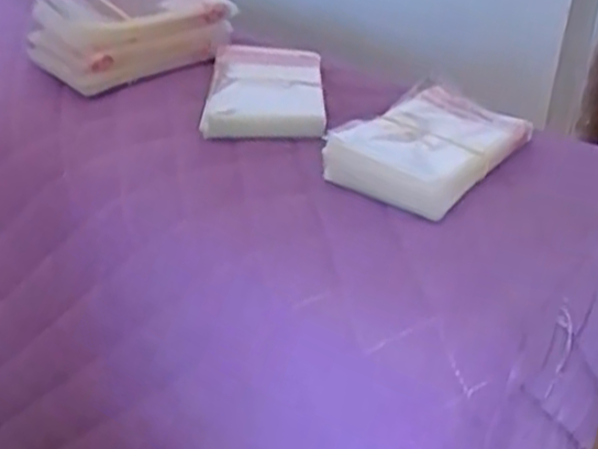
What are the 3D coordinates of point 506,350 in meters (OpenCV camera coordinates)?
(0.079, 0.048, 0.326)

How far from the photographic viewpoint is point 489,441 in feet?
1.089

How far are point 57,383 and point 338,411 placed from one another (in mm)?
198

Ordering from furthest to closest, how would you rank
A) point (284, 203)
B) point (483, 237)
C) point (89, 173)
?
point (89, 173), point (284, 203), point (483, 237)

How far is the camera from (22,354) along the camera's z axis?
1.621 feet

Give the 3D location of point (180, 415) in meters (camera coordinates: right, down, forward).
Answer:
(-0.058, 0.093, 0.413)

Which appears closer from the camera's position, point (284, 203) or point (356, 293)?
point (356, 293)

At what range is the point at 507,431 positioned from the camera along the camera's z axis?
0.340m

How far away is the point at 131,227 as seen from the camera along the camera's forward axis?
0.421 metres

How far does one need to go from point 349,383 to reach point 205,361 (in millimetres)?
76

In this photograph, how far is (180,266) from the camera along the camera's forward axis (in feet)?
1.292

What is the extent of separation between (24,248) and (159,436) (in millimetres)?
134

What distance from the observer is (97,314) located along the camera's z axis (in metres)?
0.439

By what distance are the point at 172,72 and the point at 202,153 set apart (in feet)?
0.285

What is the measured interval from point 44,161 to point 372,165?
0.193 metres

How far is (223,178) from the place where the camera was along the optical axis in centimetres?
41.2

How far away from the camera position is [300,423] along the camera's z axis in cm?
36.5

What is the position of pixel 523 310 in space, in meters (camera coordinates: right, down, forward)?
(0.088, 0.034, 0.335)

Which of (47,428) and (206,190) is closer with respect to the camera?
(206,190)

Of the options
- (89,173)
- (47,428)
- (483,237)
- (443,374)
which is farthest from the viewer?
(47,428)

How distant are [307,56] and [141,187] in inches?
5.51

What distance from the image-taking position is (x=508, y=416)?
1.094 feet

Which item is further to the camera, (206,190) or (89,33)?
(89,33)
